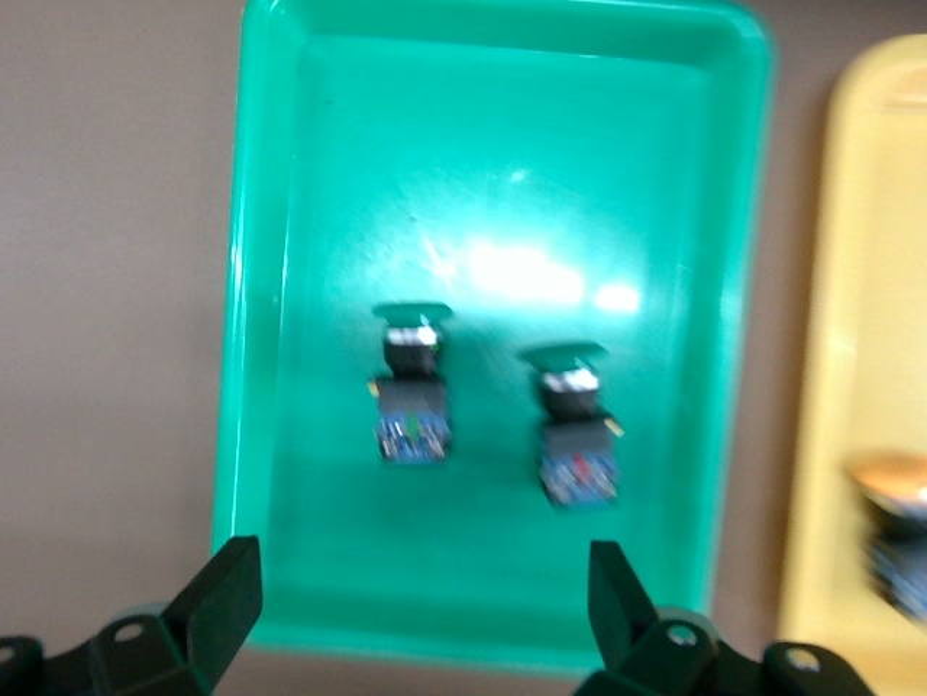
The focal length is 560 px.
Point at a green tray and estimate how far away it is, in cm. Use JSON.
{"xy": [536, 166], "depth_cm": 29.1}
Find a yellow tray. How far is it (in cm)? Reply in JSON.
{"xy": [863, 402], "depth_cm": 29.5}
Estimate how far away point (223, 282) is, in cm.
29.7
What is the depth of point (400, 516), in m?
0.31
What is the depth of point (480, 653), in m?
0.29
